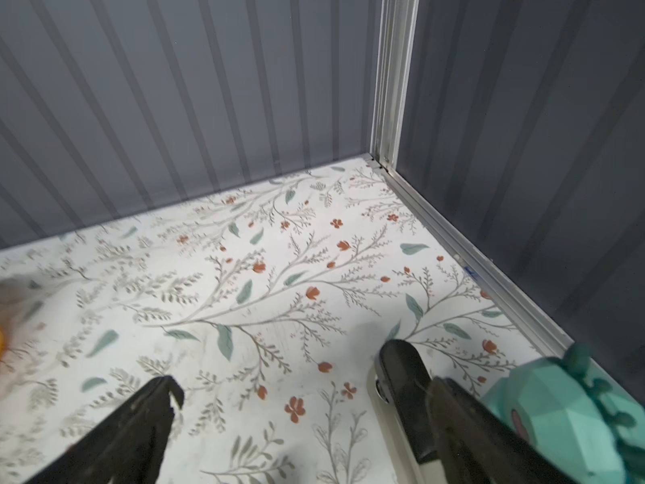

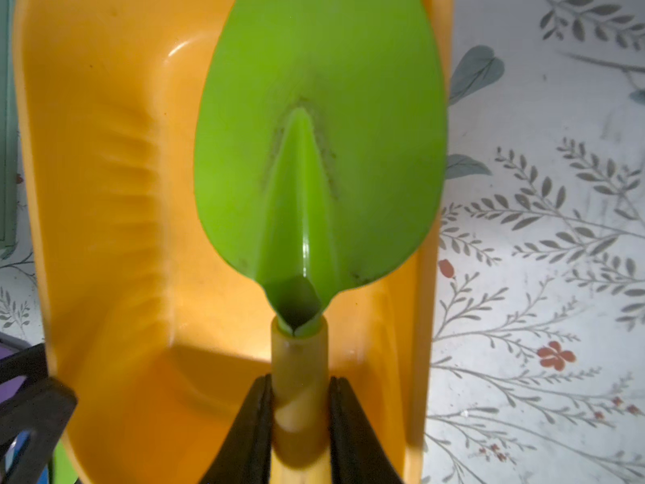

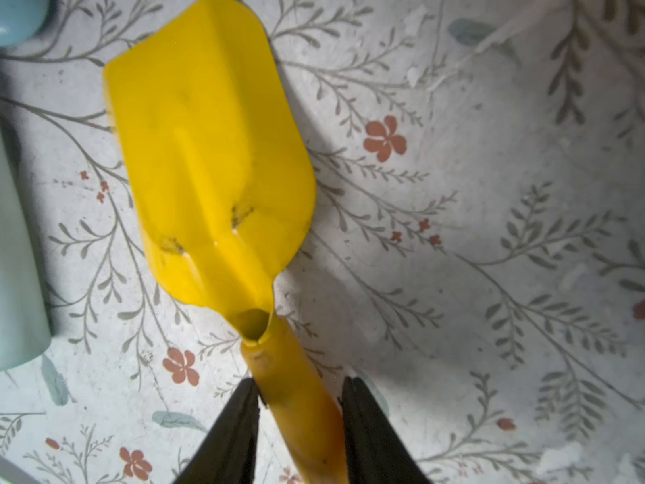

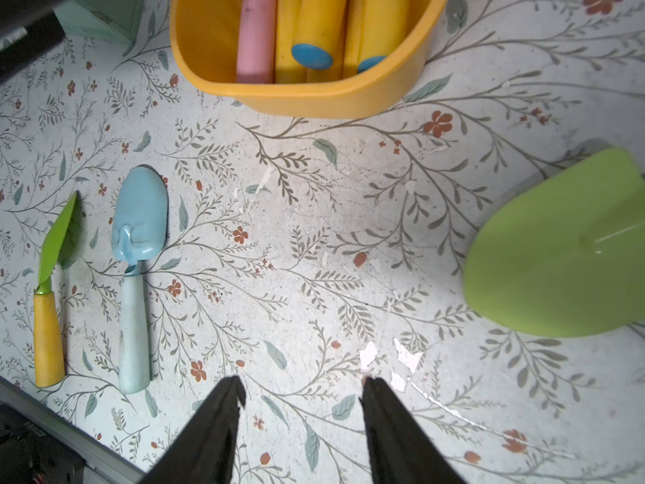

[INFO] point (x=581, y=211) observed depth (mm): 151
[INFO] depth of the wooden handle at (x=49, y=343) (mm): 290
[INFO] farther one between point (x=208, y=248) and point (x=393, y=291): point (x=208, y=248)
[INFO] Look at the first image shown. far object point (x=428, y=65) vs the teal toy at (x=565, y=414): point (x=428, y=65)
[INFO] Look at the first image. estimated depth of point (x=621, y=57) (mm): 201
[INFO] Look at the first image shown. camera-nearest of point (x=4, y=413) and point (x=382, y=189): point (x=4, y=413)
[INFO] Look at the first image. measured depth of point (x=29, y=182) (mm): 367
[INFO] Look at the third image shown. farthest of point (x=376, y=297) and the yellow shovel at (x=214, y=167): point (x=376, y=297)
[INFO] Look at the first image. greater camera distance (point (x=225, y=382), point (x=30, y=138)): point (x=30, y=138)
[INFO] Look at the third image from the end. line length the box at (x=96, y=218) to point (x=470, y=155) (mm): 193
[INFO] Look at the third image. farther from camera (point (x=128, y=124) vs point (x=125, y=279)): point (x=125, y=279)
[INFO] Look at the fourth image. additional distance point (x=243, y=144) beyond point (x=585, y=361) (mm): 72
